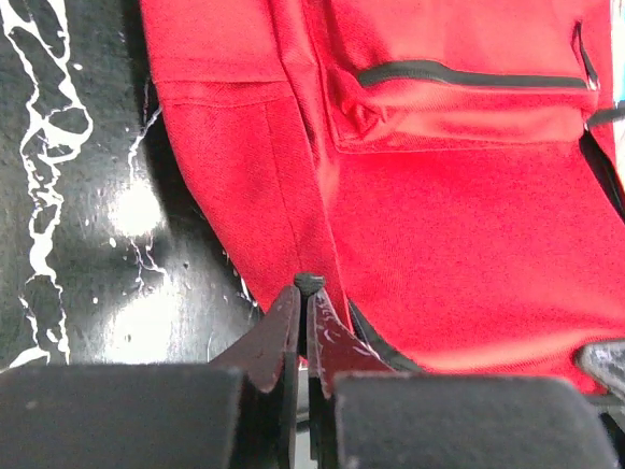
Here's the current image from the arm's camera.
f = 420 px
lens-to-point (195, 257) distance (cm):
23.1
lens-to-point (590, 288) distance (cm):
23.0
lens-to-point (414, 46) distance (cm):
22.1
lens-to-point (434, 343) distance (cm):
19.3
